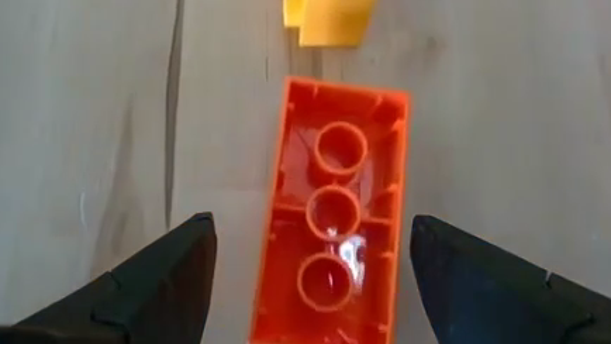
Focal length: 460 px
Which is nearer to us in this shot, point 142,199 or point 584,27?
point 142,199
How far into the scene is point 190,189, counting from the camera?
0.128 m
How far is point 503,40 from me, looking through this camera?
0.146 m
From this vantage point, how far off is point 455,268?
0.087 m
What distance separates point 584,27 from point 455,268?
0.108 m
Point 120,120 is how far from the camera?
0.131 m
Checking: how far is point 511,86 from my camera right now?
0.142 m
